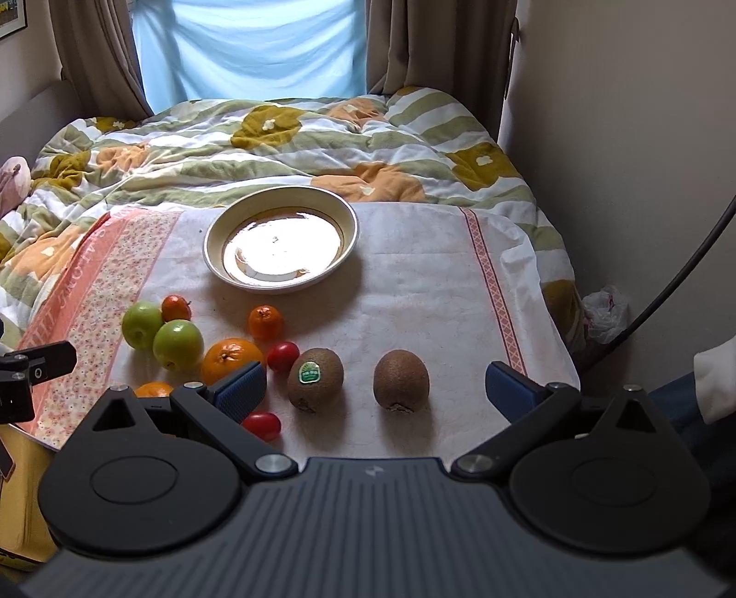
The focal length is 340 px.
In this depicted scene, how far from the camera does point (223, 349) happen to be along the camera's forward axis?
28.3 centimetres

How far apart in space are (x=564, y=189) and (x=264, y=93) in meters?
1.376

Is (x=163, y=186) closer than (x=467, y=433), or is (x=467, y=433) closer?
(x=467, y=433)

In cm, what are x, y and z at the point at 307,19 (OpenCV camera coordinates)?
(-29.7, -118.9, 119.4)

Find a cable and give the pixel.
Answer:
[680,276]

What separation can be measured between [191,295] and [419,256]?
0.965 feet

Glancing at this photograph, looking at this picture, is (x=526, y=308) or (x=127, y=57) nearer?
(x=526, y=308)

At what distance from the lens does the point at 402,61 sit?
1.113m

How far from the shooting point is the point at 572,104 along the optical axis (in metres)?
0.841

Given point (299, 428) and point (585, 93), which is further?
point (585, 93)

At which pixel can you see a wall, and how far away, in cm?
[634, 137], 60.8 cm

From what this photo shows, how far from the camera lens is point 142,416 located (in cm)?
6.5

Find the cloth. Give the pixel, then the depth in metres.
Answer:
[436,284], 0.409 metres

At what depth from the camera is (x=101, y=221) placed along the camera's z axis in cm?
47.3

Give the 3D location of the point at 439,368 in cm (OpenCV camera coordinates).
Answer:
(6.8, 8.7, 33.5)

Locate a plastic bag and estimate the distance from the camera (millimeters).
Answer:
(605, 313), 718 millimeters

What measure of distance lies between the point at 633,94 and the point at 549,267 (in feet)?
1.721

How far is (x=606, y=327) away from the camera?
2.287 ft

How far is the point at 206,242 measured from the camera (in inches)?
15.65

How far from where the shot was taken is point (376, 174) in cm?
89.8

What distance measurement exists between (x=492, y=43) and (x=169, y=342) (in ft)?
4.972
